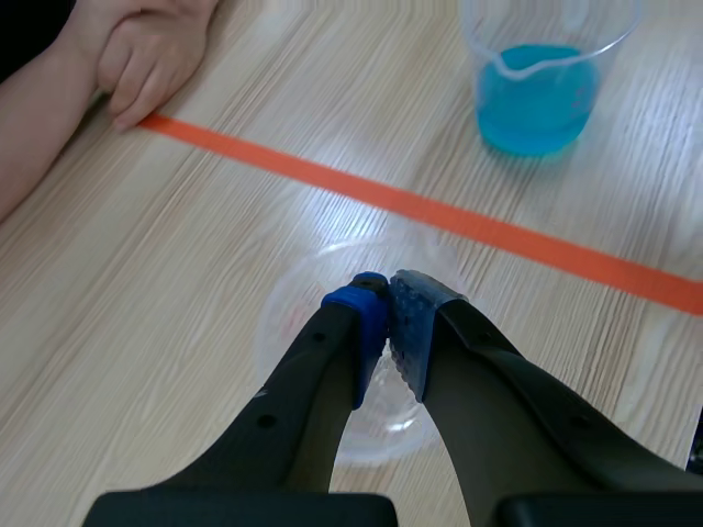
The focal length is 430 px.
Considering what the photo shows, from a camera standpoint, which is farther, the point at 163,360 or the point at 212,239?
the point at 212,239

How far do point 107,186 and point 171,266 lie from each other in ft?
0.411

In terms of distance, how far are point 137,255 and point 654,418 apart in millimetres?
358

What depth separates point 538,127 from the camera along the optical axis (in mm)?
265

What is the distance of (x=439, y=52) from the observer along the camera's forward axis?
36.2cm

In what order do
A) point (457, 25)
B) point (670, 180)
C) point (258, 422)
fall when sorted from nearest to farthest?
point (258, 422), point (670, 180), point (457, 25)

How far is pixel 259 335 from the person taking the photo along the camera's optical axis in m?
0.286

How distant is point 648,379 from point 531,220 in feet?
0.366

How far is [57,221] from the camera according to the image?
0.382 meters

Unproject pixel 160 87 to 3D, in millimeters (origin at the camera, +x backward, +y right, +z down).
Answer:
(-399, -180, -172)

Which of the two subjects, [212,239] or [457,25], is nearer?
[212,239]

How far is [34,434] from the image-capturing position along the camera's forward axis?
0.293 metres

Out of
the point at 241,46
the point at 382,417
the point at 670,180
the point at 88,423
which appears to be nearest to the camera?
the point at 382,417

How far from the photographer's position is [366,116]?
34.9cm

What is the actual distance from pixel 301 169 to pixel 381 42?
148mm

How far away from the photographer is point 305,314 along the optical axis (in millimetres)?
285

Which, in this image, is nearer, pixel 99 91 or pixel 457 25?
pixel 457 25

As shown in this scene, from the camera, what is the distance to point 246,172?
1.159 feet

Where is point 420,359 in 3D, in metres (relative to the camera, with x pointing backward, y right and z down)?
(-0.091, 0.014, 0.019)

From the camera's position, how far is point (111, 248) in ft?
1.156

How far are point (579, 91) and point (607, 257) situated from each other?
9.7cm

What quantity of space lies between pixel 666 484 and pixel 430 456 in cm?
19.7

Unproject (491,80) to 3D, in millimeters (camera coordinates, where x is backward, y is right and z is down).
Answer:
(-250, 80, -111)
